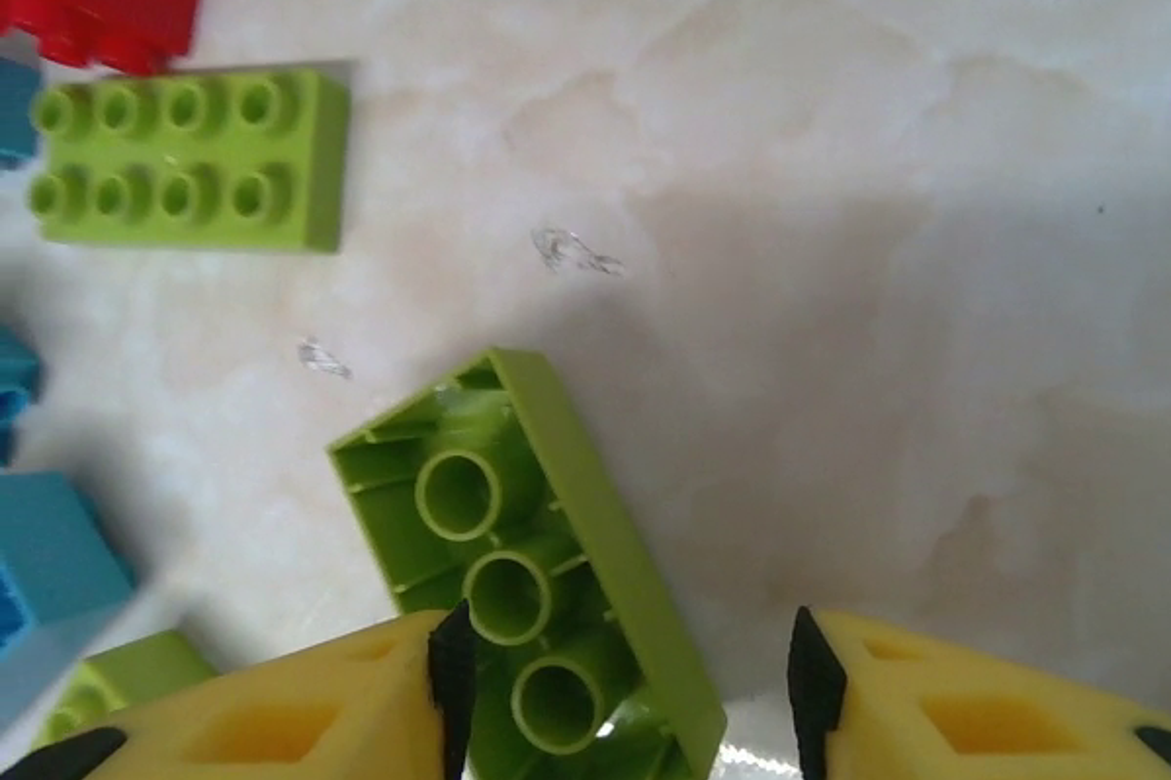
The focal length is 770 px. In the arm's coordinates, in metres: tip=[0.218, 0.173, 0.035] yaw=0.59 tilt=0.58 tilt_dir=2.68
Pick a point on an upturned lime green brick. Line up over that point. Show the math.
Upturned lime green brick: pixel (519, 565)
Spot straight below the gripper: (663, 615)
Offset right in the image ≈ -0.023 m
Offset up in the image ≈ 0.006 m
Image right, in the arm's axes = (cos(yaw), sin(yaw)) = (cos(0.59), sin(0.59)) = (0.831, 0.556)
Image up, in the arm's axes = (-sin(yaw), cos(yaw)) = (-0.556, 0.831)
Move = offset right · image right + offset up · image up = -0.023 · (0.831, 0.556) + 0.006 · (-0.556, 0.831) = (-0.022, -0.008) m
Goal = tip + move = (0.218, 0.173) + (-0.022, -0.008) = (0.196, 0.165) m
Distance to move = √((-0.022)² + (-0.008)²) = 0.023 m
Lined up before the move (within 0.02 m)? 0.023 ≥ 0.02, so no
